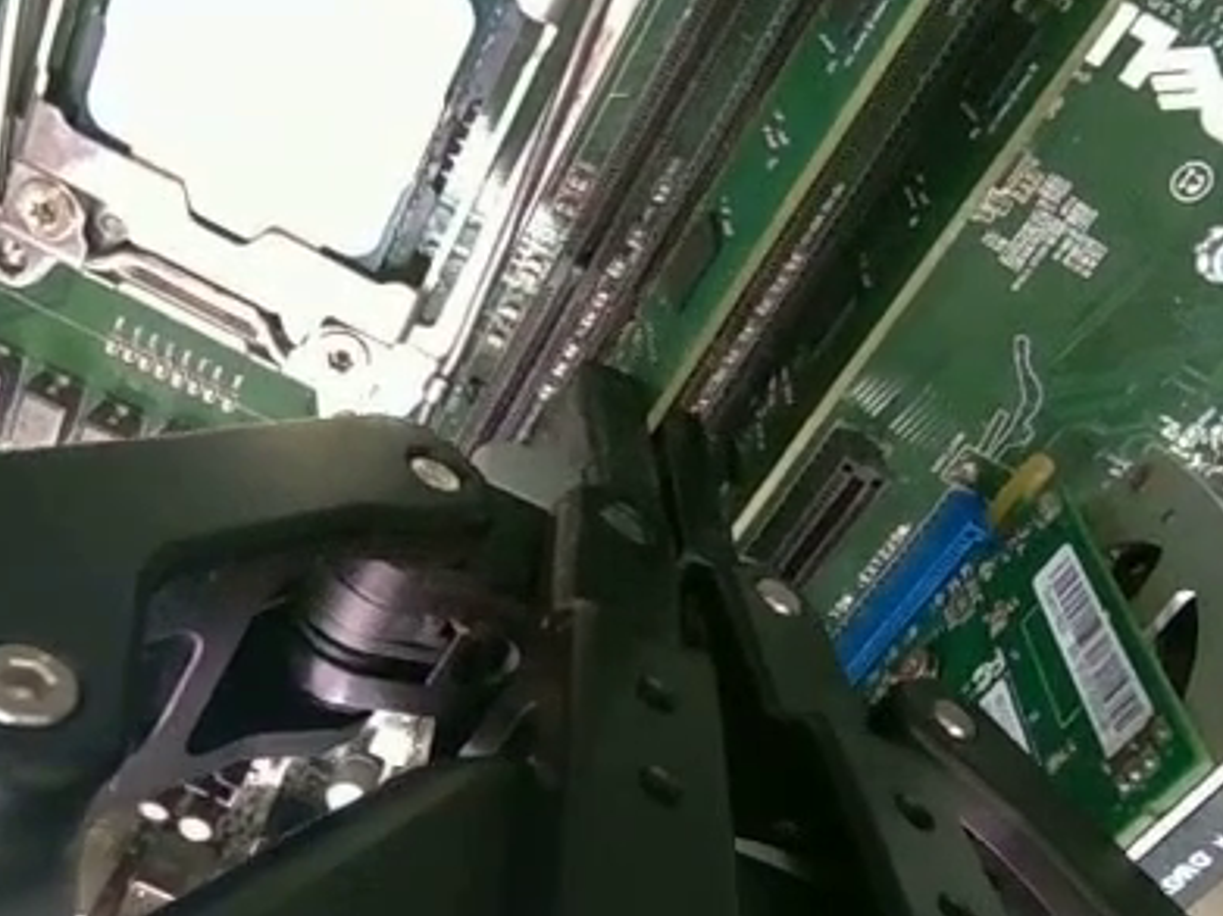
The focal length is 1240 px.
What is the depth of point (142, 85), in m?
0.161
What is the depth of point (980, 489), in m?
0.181
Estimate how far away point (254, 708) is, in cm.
10.4
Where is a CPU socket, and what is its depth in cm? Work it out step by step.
Position in the image: (317, 14)
Endpoints: (6, 8), (586, 102)
Size in pixels = √((586 - 6)² + (102 - 8)²) = 588 px
Real size ≈ 7.8 cm
Distance from the camera = focal length × real size / size in pixels = 1240 × 7.8 / 588 = 16.4 cm
